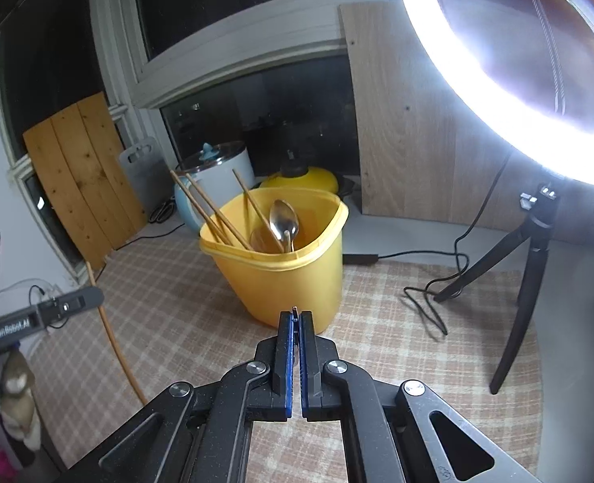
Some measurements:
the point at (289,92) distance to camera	48.5 cm
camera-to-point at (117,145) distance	53.0 cm
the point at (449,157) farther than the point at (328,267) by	11.4 cm
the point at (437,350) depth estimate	22.9 cm
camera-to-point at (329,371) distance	7.4 cm
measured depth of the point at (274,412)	6.3 cm
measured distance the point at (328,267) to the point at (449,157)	30.4 cm
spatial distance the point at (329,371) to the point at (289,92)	55.9 cm
